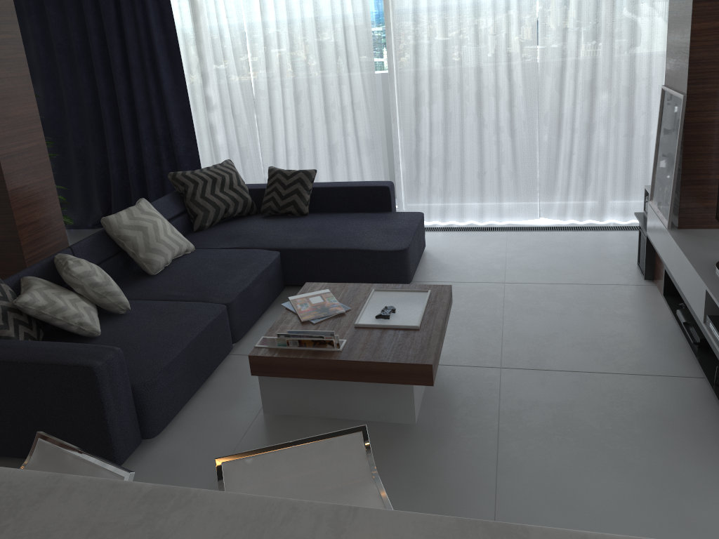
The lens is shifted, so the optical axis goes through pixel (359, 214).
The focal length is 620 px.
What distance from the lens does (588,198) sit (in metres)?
4.98

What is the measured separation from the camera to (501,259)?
4.43m

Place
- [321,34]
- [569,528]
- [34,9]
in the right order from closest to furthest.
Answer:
[569,528] → [321,34] → [34,9]

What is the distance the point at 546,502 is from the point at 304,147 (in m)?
3.84

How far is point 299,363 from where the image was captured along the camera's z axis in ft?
8.65

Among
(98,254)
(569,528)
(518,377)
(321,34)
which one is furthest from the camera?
(321,34)

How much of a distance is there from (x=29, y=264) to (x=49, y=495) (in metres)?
3.59

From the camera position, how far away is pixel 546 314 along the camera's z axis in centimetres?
356

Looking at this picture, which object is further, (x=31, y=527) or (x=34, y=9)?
(x=34, y=9)

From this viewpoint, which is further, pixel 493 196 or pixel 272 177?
pixel 493 196

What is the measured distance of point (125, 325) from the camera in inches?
123

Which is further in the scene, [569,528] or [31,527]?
[569,528]

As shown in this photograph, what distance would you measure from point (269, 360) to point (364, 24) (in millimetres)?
3249

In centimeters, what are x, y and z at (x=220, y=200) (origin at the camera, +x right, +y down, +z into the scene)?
(-105, -10, 469)

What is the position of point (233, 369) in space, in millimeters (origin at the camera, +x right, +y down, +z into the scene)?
(-662, 816, 3257)

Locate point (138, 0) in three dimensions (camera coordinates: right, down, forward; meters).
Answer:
(-1.91, -1.85, 5.37)

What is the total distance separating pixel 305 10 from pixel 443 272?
2478 mm

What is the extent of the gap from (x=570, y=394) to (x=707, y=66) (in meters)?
1.72

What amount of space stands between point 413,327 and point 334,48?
120 inches

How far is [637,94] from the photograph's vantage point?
4.69m

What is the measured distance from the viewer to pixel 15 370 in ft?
8.14

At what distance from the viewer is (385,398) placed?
267cm

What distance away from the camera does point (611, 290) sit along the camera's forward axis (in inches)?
149
